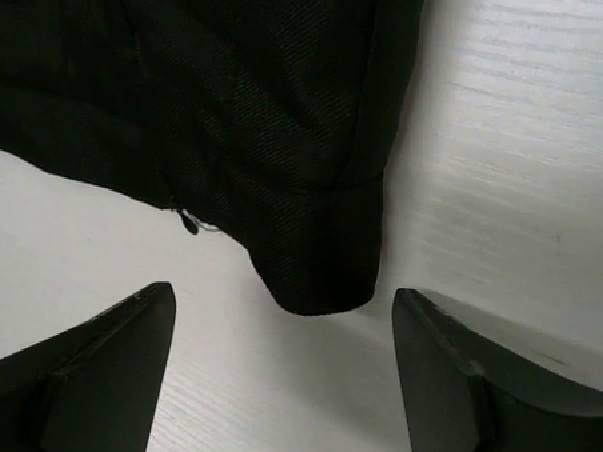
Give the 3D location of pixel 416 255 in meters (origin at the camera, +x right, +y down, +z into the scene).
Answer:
(0.033, 0.009, 0.150)

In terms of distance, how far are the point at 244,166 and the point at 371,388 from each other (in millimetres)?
84

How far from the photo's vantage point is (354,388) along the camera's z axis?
173 mm

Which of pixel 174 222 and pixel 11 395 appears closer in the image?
pixel 11 395

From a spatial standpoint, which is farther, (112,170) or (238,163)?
(112,170)

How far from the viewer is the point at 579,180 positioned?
123 mm

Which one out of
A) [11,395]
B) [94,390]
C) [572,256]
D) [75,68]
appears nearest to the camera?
[11,395]

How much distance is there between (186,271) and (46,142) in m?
0.08

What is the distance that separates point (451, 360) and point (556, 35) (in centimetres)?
7.9

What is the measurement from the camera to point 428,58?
0.446ft

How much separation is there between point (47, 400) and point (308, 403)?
4.83 inches

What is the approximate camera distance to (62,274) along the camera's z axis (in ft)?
0.83

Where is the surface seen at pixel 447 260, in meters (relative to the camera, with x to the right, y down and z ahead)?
(0.041, 0.010, 0.145)

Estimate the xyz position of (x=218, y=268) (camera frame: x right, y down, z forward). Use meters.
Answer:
(-0.031, 0.016, 0.195)

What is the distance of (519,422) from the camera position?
6.3 centimetres

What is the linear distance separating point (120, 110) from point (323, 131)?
0.09 m

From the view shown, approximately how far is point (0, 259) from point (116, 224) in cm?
10.7

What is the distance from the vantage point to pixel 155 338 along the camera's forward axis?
5.22 inches

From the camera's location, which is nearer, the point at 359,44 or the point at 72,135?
the point at 359,44

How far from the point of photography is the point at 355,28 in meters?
0.11

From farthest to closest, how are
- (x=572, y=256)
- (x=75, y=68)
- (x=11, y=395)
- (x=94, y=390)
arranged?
(x=75, y=68)
(x=572, y=256)
(x=94, y=390)
(x=11, y=395)

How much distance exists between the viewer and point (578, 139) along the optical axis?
0.12 meters

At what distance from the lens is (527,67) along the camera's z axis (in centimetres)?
12.4
